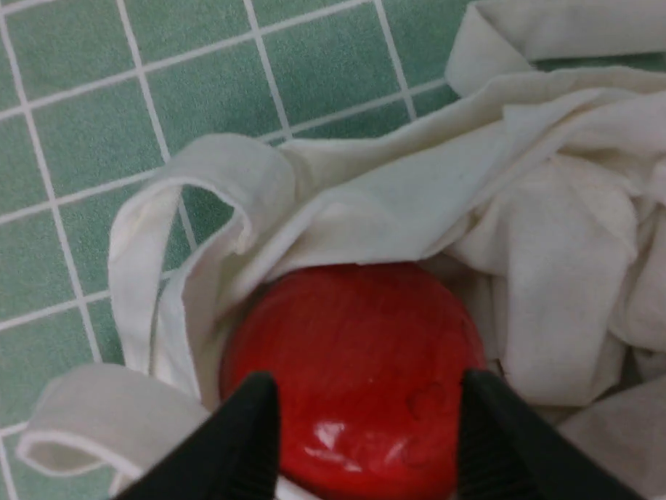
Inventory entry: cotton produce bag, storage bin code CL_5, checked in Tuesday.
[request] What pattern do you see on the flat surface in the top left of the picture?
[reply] It has a grid of pale lines on a green background.
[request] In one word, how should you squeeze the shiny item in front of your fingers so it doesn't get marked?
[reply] Gently
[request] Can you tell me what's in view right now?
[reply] A shiny, rounded red object sits among folds of off-white cloth on a green surface with pale grid lines, with two dark gripper fingers at the bottom.
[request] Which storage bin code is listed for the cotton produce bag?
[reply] The listed storage bin code is CL_5.
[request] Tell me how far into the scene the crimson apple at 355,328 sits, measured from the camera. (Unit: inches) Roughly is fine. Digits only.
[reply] 7
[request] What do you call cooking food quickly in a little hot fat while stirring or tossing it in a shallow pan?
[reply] Sautéing
